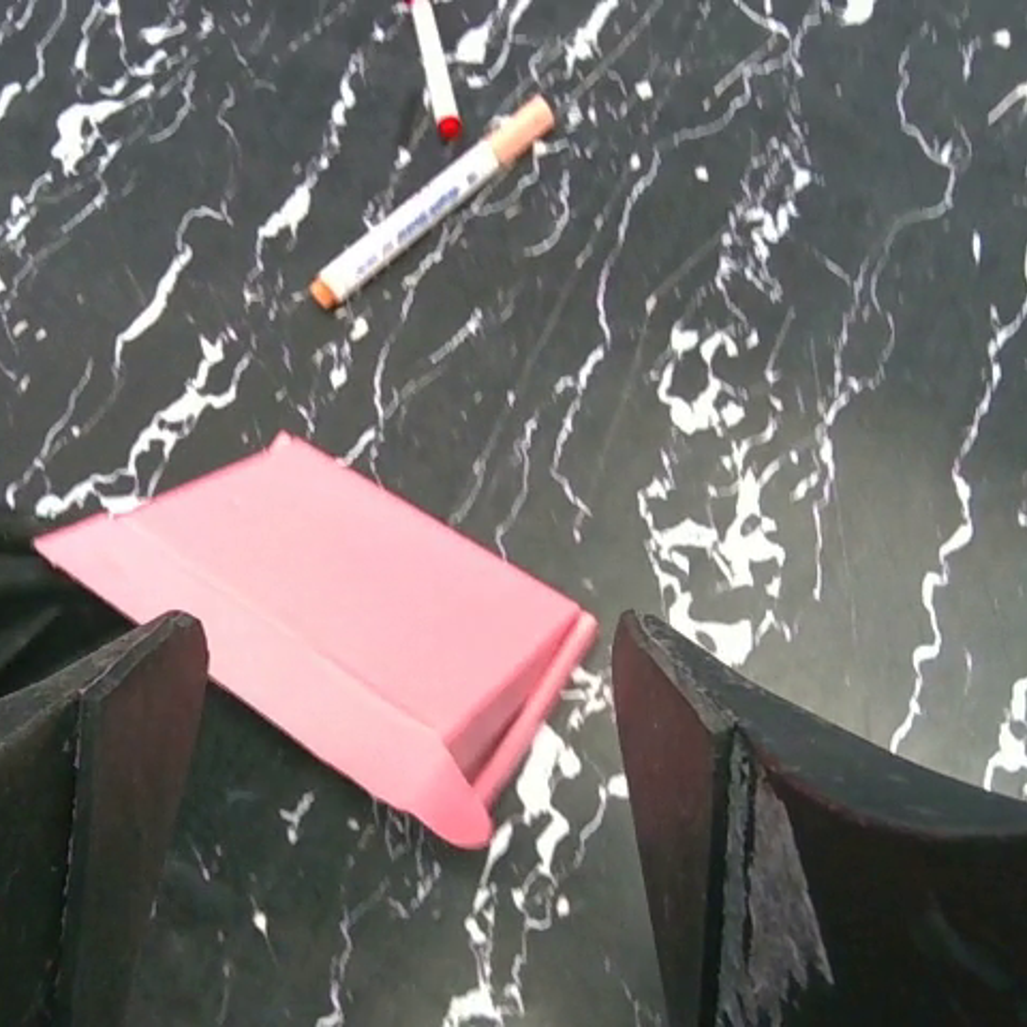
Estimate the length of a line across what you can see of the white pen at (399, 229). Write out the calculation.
True size ≈ 12.2 cm
Opposite edges: (316, 298), (550, 107)
Size in the image = √((550 − 316)² + (298 − 107)²) = 302 px
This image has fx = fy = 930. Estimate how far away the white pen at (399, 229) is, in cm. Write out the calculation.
Depth = focal length × true size ÷ size in the image = 930 × 12.2 ÷ 302 = 37.6 cm
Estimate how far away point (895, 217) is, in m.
0.339
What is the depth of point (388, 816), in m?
0.304
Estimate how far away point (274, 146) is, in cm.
40.6
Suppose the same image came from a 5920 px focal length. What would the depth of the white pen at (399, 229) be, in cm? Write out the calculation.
Depth = focal length × true size ÷ size in the image = 5920 × 12.2 ÷ 302 = 239.2 cm
